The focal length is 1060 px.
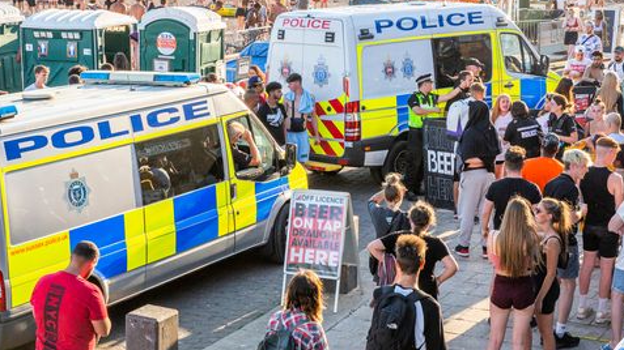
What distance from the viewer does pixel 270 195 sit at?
11.1 m

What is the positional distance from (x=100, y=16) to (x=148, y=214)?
930 cm

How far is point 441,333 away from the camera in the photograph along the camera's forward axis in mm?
6181

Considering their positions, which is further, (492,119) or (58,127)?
(492,119)

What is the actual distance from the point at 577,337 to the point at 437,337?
10.2ft

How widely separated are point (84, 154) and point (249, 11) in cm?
1931

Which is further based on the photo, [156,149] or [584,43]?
[584,43]

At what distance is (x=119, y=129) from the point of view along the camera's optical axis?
360 inches

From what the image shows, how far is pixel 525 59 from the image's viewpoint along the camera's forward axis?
1572 cm

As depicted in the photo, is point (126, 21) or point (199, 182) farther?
point (126, 21)

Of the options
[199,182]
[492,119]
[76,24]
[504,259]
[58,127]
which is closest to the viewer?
[504,259]

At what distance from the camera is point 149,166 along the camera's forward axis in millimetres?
9449

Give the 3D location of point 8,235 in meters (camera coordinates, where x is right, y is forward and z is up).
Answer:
(-2.26, 7.91, -0.45)

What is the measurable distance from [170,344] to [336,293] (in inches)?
98.0

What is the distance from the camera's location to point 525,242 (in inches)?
279

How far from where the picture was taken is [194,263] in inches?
395

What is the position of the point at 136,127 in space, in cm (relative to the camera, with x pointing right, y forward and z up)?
(-155, 934, 42)

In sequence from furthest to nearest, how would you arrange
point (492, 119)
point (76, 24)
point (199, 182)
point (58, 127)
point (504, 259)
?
point (76, 24) > point (492, 119) > point (199, 182) > point (58, 127) > point (504, 259)

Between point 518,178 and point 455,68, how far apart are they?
19.1 feet

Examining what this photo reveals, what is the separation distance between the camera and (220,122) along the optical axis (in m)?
10.4

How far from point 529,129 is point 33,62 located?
31.8 feet

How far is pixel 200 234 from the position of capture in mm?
10073

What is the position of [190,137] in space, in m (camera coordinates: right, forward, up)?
(-1.14, 9.97, 0.35)
